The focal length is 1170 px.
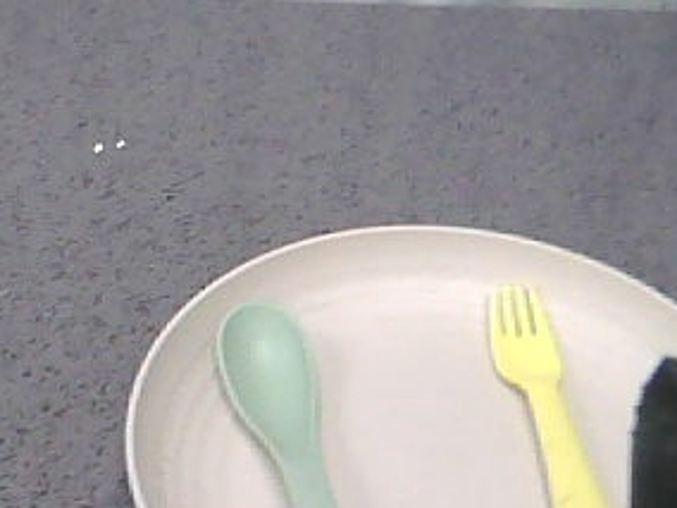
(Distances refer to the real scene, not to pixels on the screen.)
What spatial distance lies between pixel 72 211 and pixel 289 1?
25.3cm

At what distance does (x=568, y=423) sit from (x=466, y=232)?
9.8cm

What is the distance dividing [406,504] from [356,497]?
0.018 meters

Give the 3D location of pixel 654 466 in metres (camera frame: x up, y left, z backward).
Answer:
(-0.018, -0.027, -0.102)

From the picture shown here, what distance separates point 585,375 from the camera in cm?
45.8

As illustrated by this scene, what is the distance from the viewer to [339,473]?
420 millimetres

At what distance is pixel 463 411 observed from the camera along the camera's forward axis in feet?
1.462

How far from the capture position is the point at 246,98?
634 mm

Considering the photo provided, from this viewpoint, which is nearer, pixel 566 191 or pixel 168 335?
pixel 168 335

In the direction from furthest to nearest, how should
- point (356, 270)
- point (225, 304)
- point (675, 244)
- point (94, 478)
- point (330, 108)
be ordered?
point (330, 108)
point (675, 244)
point (356, 270)
point (225, 304)
point (94, 478)

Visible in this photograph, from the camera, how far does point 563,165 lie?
0.594 metres

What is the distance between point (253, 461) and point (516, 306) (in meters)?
0.130

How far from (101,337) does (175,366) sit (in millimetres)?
58

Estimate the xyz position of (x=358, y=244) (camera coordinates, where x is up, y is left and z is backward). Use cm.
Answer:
(0.4, -0.8, -48.7)

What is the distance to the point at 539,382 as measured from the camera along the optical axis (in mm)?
447

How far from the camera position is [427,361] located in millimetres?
464

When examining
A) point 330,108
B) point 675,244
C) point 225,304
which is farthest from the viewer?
point 330,108

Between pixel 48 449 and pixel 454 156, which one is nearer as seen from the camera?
pixel 48 449

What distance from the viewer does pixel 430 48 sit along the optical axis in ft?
2.265

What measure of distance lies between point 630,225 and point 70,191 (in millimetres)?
265

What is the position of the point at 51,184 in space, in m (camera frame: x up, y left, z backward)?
(0.034, 0.140, -0.562)

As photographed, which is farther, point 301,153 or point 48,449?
point 301,153

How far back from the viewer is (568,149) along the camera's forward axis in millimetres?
607
